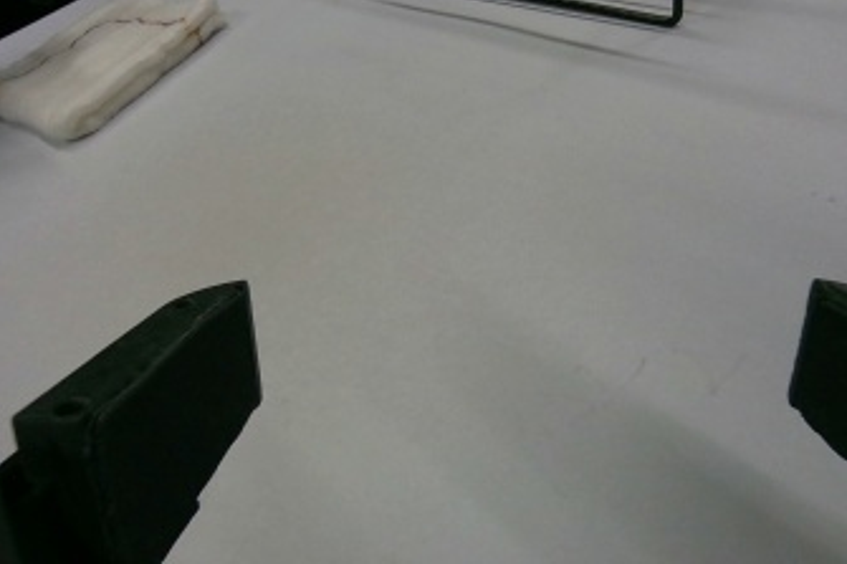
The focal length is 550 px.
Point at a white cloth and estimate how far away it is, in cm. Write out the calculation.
Location: (79, 77)
Opposite edges: (6, 119), (215, 6)
Apparent size = sqrt((215 - 6)^2 + (119 - 6)^2) = 238 px
Real size ≈ 15.1 cm
Distance from the camera = focal length * real size / apparent size = 550 * 15.1 / 238 = 34.9 cm
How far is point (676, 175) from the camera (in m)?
0.19
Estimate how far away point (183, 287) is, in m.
0.21
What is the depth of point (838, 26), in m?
0.22
